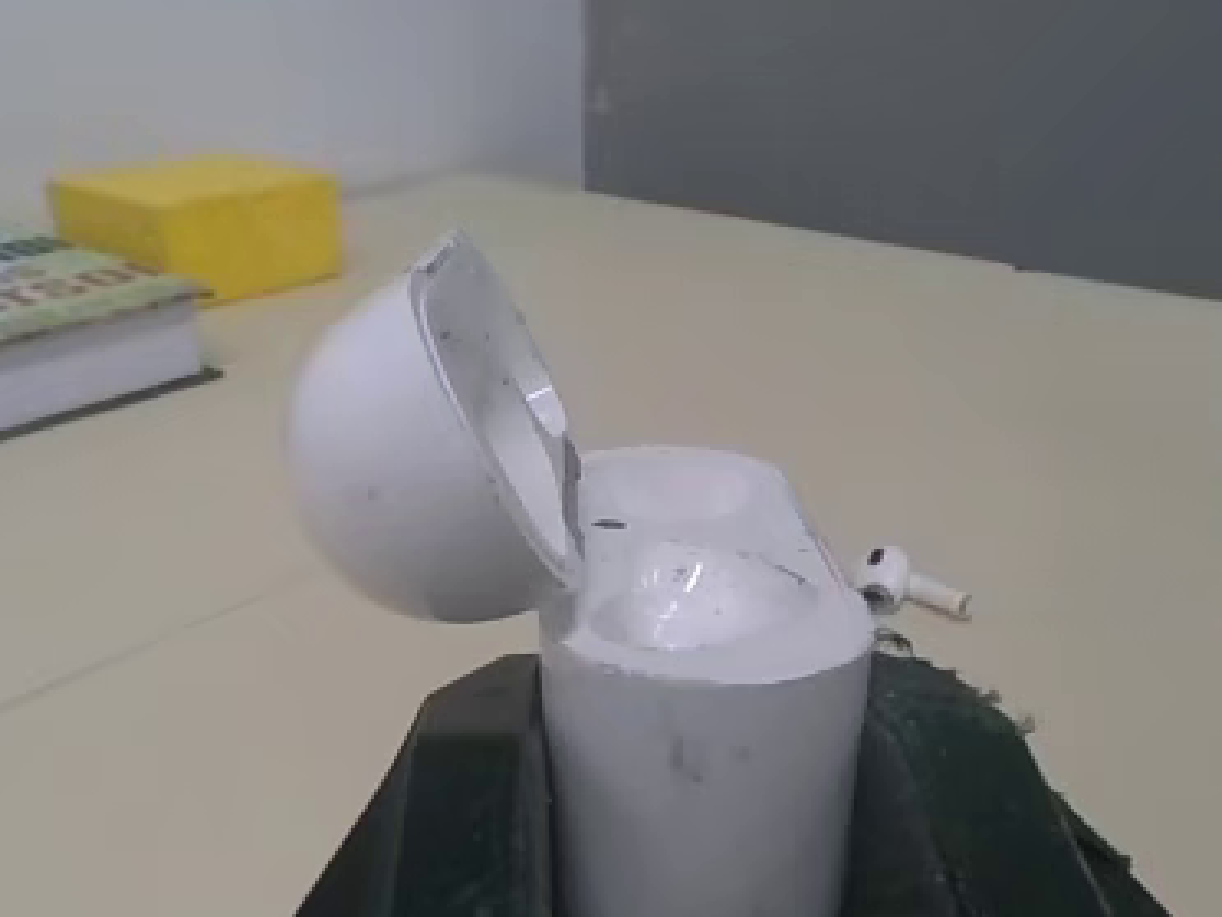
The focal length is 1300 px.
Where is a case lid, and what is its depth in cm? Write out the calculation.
Location: (428, 438)
Edge pixels: (358, 311), (509, 613)
Size in the image = sqrt((509 - 358)^2 + (613 - 311)^2) = 338 px
Physical size ≈ 2.0 cm
Distance from the camera = focal length * physical size / size in the image = 1300 * 2.0 / 338 = 7.7 cm
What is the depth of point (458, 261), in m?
0.083
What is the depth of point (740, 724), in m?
0.072
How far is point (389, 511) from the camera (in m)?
0.074
